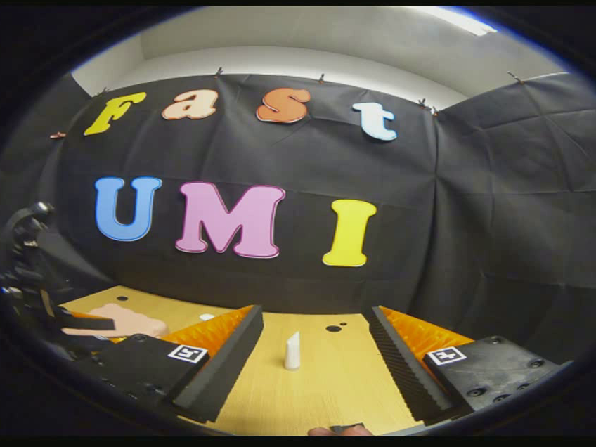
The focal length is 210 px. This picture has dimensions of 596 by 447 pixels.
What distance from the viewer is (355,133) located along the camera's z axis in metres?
0.760

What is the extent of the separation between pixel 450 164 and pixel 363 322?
850 mm

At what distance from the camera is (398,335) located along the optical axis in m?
0.091

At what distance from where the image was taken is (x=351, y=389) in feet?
1.103

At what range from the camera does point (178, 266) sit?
721mm

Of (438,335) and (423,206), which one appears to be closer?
(438,335)

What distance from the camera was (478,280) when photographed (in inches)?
20.86

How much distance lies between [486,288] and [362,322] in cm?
51.1

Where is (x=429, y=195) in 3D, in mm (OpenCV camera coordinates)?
(564, -149, 789)

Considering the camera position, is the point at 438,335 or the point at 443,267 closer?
the point at 438,335

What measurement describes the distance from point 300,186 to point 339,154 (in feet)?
0.691

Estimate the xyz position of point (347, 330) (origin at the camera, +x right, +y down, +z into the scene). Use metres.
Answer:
(0.165, 0.418, 0.633)

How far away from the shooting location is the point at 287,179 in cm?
74.4

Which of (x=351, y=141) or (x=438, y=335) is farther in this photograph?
(x=351, y=141)

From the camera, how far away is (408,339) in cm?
8.4

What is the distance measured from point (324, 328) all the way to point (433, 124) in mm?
1176

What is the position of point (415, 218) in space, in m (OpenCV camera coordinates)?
(0.485, -0.029, 0.786)

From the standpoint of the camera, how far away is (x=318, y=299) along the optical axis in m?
0.769

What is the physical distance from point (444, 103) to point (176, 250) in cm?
162.9

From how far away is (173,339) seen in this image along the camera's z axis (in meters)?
0.080

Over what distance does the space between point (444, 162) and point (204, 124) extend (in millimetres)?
1051
